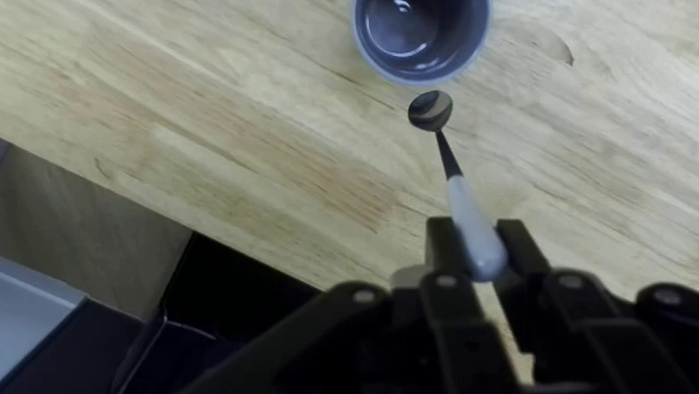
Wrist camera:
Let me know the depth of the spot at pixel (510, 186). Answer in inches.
About 19.8 in

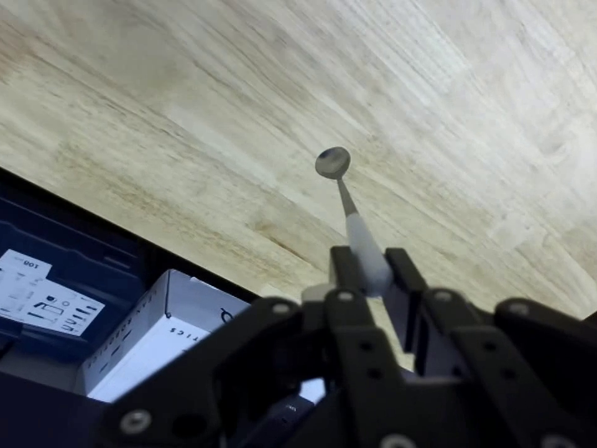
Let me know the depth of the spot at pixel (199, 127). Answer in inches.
About 15.7 in

